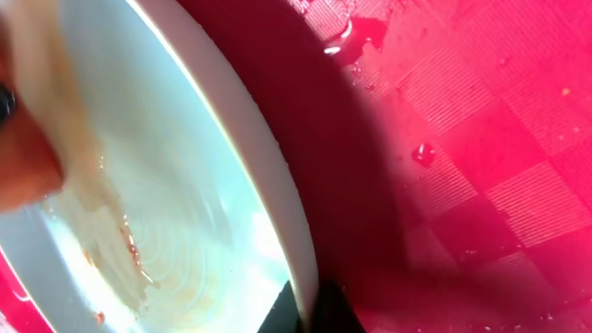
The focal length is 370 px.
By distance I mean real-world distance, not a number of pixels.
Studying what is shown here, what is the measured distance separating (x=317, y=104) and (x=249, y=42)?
0.021 metres

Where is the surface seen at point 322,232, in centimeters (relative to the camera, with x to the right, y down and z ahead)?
(0.7, 1.6, 9.0)

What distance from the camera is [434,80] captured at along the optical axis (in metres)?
0.063

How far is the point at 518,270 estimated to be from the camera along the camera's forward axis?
0.067 metres

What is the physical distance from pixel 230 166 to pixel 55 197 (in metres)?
0.123

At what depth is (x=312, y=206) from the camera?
0.089 metres

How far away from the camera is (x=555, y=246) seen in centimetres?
6.1

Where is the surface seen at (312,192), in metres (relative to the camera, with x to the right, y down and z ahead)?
(0.004, 0.006, 0.088)

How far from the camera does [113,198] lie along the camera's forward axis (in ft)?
0.479

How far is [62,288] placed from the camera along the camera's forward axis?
0.188 metres

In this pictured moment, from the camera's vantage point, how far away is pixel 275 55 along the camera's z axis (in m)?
0.079

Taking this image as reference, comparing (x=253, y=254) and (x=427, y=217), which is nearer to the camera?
(x=427, y=217)

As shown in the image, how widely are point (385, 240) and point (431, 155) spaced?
0.91 inches

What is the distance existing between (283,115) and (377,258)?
39mm

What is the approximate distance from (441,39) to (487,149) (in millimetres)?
20

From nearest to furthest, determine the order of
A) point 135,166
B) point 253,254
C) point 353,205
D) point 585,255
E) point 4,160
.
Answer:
point 585,255
point 353,205
point 253,254
point 135,166
point 4,160

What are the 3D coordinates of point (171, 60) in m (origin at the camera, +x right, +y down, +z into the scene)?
(-0.031, -0.027, 0.093)

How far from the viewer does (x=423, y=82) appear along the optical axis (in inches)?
2.52

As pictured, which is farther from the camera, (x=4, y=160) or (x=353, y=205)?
(x=4, y=160)

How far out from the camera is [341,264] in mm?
91

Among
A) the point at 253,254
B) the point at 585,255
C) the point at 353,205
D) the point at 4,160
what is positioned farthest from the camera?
the point at 4,160

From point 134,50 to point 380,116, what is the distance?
71 mm
